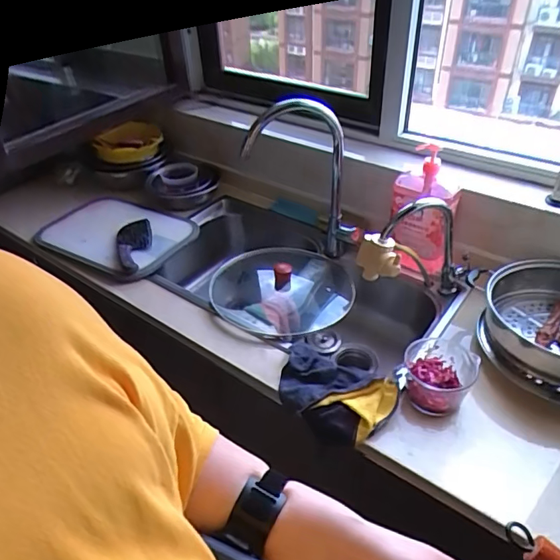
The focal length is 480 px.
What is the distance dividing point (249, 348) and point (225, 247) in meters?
0.51

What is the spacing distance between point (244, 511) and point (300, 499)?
4.8cm

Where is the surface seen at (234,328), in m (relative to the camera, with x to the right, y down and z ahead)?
(-0.093, 0.100, 0.989)

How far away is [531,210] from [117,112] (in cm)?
120.6

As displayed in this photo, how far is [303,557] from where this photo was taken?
382mm

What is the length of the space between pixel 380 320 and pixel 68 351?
101.4 centimetres

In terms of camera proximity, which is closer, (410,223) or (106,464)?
(106,464)

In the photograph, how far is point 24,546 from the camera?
0.20 m

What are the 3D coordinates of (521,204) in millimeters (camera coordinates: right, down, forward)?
(513, -160, 1031)

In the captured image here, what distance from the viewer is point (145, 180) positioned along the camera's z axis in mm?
1341

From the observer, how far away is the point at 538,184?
995mm

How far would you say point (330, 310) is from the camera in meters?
1.13

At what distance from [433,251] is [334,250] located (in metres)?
0.23

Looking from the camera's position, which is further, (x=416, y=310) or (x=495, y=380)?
(x=416, y=310)

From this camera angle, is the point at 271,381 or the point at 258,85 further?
the point at 258,85

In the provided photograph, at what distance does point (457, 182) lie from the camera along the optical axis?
1.11m

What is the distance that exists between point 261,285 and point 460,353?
553 mm

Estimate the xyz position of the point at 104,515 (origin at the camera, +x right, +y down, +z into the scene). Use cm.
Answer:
(-8.3, 11.1, 22.9)

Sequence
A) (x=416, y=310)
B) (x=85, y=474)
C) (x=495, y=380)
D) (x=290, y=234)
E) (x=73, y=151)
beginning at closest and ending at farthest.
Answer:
(x=85, y=474) → (x=495, y=380) → (x=416, y=310) → (x=290, y=234) → (x=73, y=151)

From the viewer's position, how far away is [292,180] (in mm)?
1300

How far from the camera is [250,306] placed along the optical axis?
3.377ft

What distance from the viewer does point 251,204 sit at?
1328 mm

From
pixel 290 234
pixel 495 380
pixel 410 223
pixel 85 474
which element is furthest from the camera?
pixel 290 234
